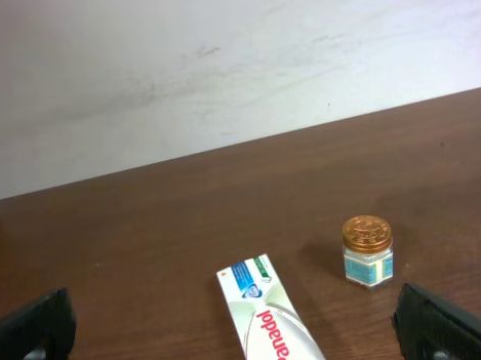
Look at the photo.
Is it a move to the right to line the TCP up with the small gold-lidded jar?
Yes
What is the forward (approach-axis) distance from the jaw tips to the white Panadol box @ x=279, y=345 (centimeters)? Number only.
9.0
Check whether the white Panadol box lies right of the TCP.
Yes
How far is the small gold-lidded jar in front of your fingers, counting only the direction they point (centimeters)? Number only.
16.2
